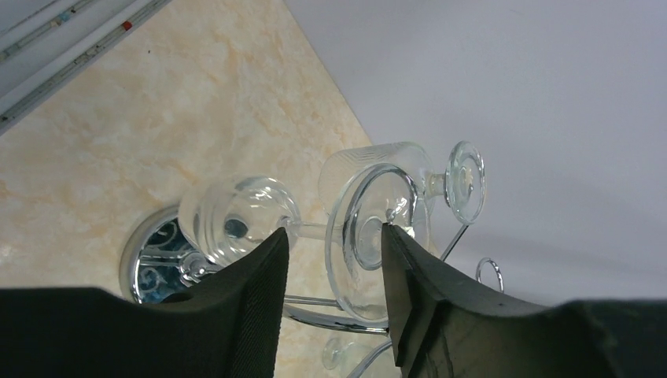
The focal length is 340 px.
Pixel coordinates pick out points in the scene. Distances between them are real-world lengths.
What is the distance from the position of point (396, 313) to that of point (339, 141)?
56.6 centimetres

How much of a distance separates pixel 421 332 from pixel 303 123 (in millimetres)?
531

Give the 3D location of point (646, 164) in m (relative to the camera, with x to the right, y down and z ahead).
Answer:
(0.481, -0.039, 0.526)

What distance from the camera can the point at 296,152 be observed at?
0.57 metres

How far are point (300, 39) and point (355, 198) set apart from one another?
51.1 cm

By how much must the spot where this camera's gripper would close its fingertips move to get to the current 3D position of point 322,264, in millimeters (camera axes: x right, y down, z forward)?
(-31, 119, 474)

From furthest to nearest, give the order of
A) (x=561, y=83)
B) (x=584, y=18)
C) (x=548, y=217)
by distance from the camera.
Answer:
(x=548, y=217)
(x=561, y=83)
(x=584, y=18)

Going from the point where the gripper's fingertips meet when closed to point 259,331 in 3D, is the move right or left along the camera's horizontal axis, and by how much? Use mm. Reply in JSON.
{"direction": "left", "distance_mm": 21}

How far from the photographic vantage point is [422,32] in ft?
1.66

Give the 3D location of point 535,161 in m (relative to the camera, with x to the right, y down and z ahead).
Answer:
(0.355, -0.051, 0.611)

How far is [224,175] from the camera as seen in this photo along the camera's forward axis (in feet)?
1.54

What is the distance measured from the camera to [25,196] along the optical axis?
31.1 cm

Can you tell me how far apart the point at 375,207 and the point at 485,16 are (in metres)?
0.42

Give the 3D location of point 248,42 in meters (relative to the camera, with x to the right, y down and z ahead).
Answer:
(-0.133, -0.216, 0.500)

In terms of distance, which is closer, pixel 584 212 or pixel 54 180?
pixel 54 180

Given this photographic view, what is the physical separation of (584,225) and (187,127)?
0.76 m

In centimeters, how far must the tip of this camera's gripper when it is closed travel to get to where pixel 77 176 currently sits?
32.9

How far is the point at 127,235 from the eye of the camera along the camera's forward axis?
37.5cm

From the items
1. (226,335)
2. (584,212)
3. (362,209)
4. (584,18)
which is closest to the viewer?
(226,335)

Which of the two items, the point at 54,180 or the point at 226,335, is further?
the point at 54,180

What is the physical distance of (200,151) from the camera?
443 millimetres

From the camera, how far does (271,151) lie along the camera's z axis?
0.53 m

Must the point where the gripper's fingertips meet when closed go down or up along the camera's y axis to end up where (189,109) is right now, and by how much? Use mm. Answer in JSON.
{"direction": "up", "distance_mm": 121}

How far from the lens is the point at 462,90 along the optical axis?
1.829 ft

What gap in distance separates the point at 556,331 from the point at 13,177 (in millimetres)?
417

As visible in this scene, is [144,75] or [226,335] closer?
[226,335]

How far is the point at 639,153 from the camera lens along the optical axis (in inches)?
20.35
